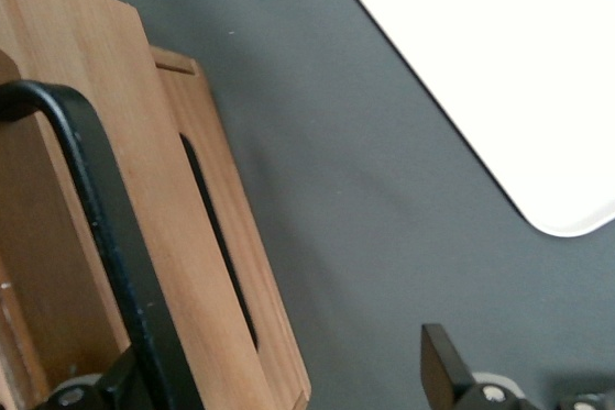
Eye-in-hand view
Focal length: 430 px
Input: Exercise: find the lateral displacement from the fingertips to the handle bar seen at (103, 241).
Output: 0.050 meters to the left.
